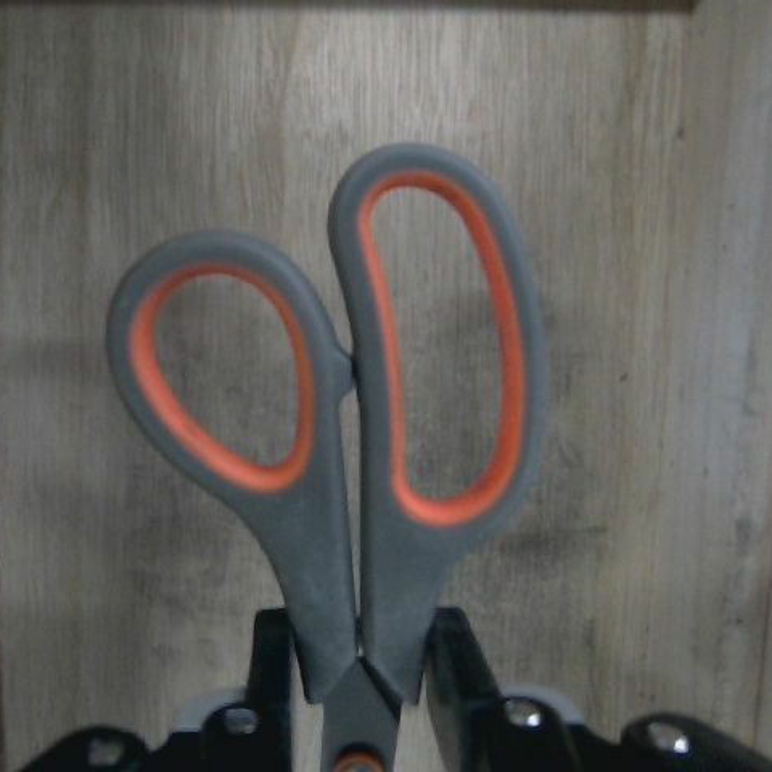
How far do I need to slide sideways to line up with the handle seen at (417,534)?
0.4 inches right
How far back from the lens is the handle seen at (417,534)?
[1] 5.5 inches
[2] 3.3 inches
[3] 1.9 inches
[4] 9.2 inches
1
Please tell me how far I should go up or down in the gripper frame to center on the handle seen at (417,534).
[1] 1.3 inches up
[2] 1.3 inches down
1
